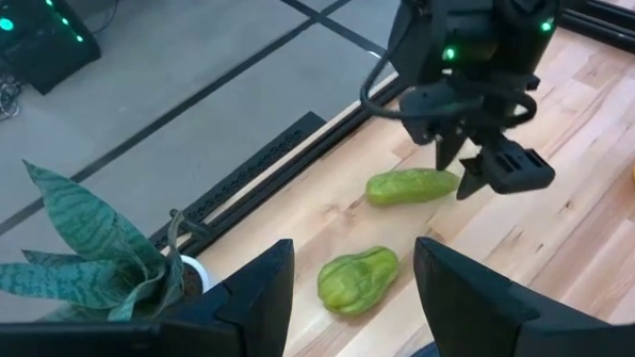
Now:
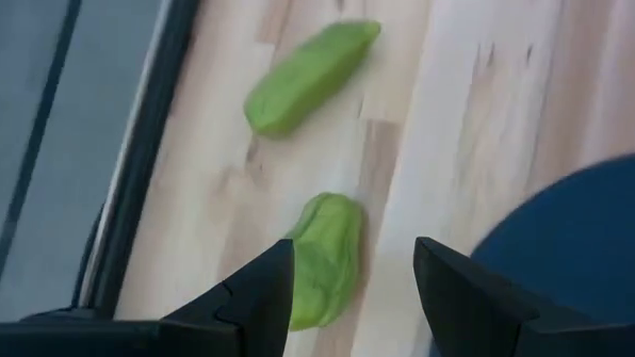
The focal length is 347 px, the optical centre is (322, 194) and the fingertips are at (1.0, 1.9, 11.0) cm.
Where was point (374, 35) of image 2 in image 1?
[455, 188]
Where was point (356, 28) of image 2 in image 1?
[450, 178]
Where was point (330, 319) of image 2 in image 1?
[352, 311]
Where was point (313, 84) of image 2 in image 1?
[413, 190]
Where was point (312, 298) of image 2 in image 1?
[351, 291]
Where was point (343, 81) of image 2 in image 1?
[428, 199]
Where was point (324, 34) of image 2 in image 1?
[432, 171]
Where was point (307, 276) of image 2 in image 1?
[355, 278]
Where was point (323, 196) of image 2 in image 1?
[383, 248]
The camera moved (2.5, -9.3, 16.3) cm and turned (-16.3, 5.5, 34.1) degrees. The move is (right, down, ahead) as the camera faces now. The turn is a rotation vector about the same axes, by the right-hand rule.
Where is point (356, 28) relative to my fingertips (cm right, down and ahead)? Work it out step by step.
Same point in image 1: (450, 178)
Lens distortion: small, but the parallax is too slight for a reliable depth
Estimated depth ≈ 27.0 cm
Right of the camera = (x − centre x) × depth / focal length = (356 − 322) × 27.0 / 347 = 2.6 cm
Down from the camera = (y − centre y) × depth / focal length = (28 − 194) × 27.0 / 347 = -12.9 cm
From the fingertips = (right, down, depth) − fingertips = (2.6, -12.9, 27.0) − (1.0, 1.9, 11.0) = (1.6, -14.8, 16.0) cm
If I closed now, would that point be between the fingertips? no
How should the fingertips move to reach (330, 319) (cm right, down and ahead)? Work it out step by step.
Same point in image 1: (352, 311)
Lens distortion: small
Without the rotation = (352, 311) rotated by (16.3, -5.5, -34.1) degrees = (349, 188)
Shift in y = 188 − 319 = -131 px
Pixels from centre = 188 − 194 = -6 px
Depth = (focal length × move down − pixels from centre × move ahead) / shift = (347 × (-9.3) − (-6) × 16.3) / (-131) = (-3227.1 − (-97.8)) / (-131) = -3129.3 / (-131) = 23.9 cm
Right of the camera = (x − centre x) × depth / focal length = (330 − 322) × 23.9 / 347 = 0.6 cm
Down from the camera = (y − centre y) × depth / focal length = (319 − 194) × 23.9 / 347 = 8.6 cm
From the fingertips = (right, down, depth) − fingertips = (0.6, 8.6, 23.9) − (1.0, 1.9, 11.0) = (-0.4, 6.7, 12.9) cm
If I closed now, would that point be between the fingertips? no
